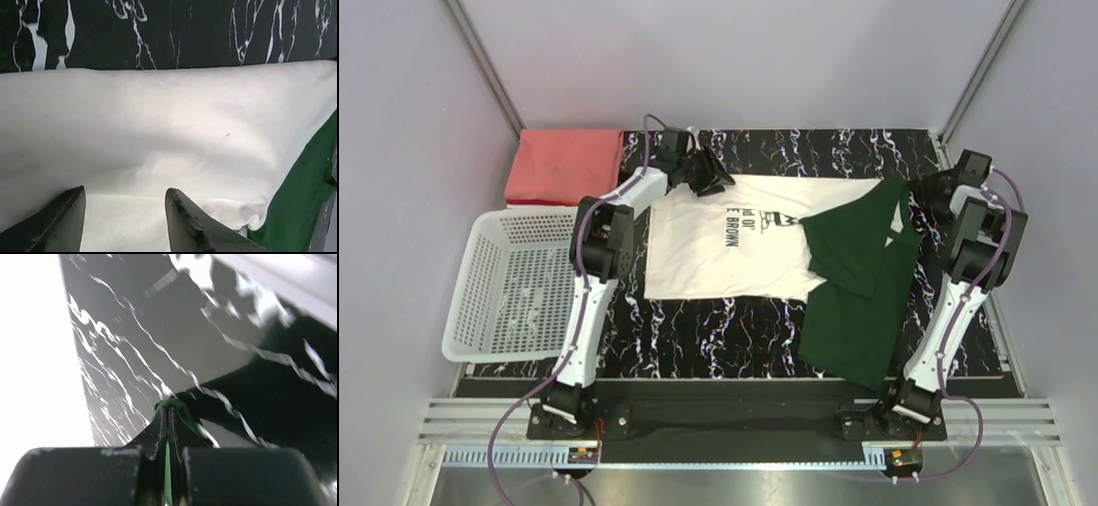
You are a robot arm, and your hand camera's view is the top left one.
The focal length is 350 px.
Could you tell me how far to the left or right the white cloth @ (62,130) is from the fingers? Use a full sentence.
Answer: Laterally, the white cloth @ (62,130) lies away from the gripper tips by 0.9 inches to the left.
How much further along its pointing direction must the tool tip go to reach the level of the white cloth @ (62,130)? Use a full sentence.
Answer: Measured along the approach axis, the fingertips are short of the white cloth @ (62,130) by 0.4 inches.
